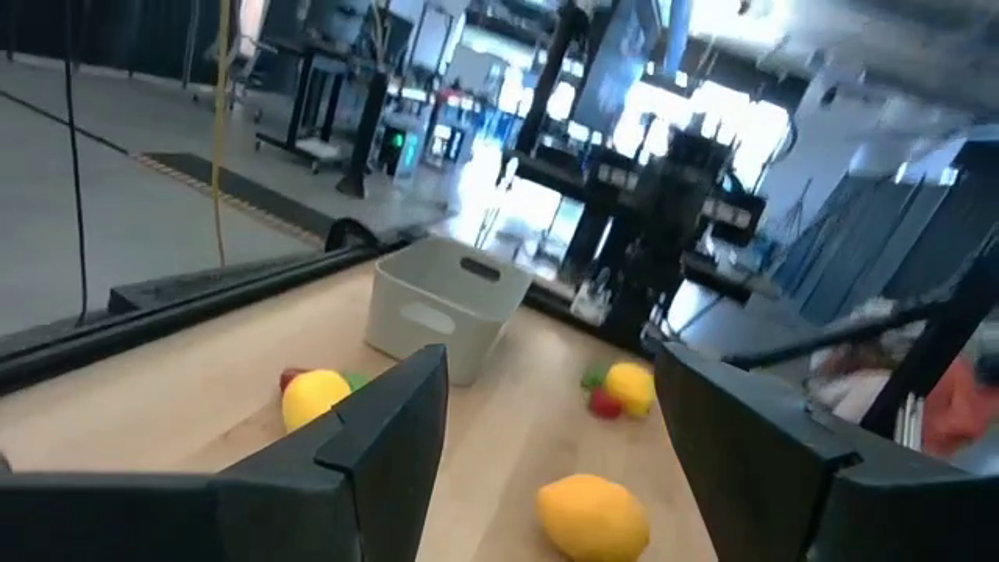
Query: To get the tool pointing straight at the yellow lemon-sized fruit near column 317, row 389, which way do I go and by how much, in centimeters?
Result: Left by 13.9 cm; down by 12.9 cm
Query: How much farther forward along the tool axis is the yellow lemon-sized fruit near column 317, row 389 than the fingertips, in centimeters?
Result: Roughly 20.5 cm
